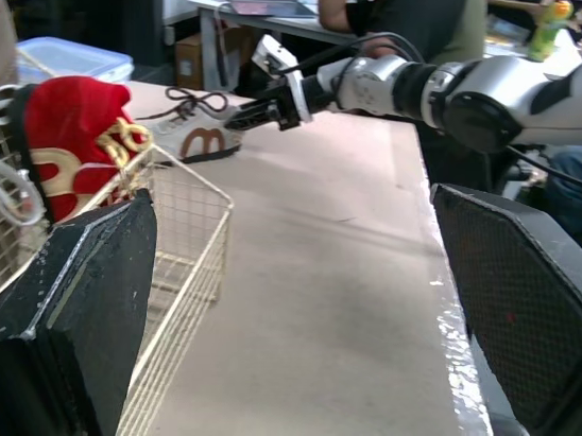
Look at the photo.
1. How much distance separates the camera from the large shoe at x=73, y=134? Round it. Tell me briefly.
Close to 25 cm.
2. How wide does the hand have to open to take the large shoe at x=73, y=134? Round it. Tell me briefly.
Around 7 cm across.
